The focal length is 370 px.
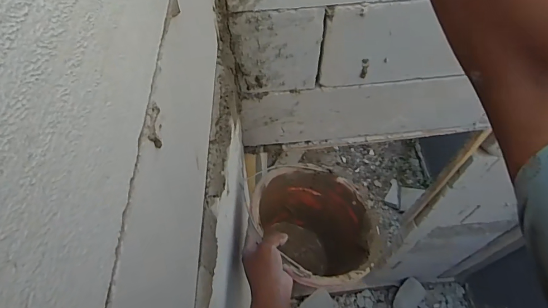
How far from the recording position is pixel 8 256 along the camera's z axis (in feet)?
0.407

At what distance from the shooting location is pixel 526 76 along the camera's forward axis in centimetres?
23.7

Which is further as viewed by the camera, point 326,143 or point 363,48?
point 326,143

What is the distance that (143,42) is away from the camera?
259mm

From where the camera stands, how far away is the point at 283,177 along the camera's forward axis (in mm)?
721

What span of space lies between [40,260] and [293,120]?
0.732 metres

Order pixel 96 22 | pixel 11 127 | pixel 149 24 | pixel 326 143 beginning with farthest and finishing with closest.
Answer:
pixel 326 143, pixel 149 24, pixel 96 22, pixel 11 127

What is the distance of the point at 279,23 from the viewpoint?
2.012 ft

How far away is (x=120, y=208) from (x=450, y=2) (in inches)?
10.02

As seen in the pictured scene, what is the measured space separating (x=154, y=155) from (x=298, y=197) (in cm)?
55.3

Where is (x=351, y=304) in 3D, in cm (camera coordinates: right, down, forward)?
(55.1, 106.9, 263.0)

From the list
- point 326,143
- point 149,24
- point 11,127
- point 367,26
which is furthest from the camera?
point 326,143

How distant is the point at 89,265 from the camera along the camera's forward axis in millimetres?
178

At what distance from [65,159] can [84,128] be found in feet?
0.074

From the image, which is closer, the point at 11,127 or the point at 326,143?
the point at 11,127

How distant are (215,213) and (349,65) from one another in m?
0.423

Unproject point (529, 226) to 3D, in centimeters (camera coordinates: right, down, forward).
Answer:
(16.1, 4.6, 23.4)

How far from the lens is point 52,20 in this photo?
0.152 m

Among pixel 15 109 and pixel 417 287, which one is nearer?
pixel 15 109

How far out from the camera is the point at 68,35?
0.163 meters

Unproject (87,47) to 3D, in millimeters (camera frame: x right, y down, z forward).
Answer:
(-91, -52, 180)

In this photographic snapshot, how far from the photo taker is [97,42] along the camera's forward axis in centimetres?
19.1

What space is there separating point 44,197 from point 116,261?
74mm
